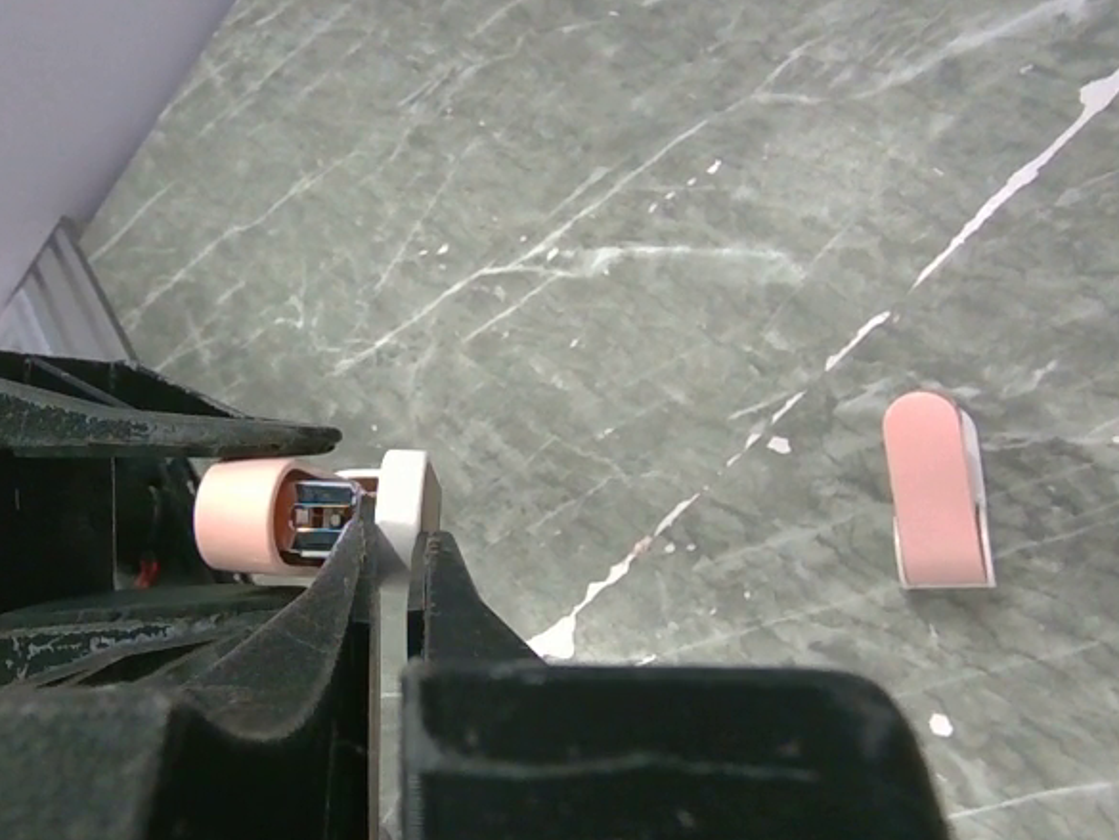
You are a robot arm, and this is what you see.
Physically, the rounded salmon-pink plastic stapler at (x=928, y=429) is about 6.4 cm in length.
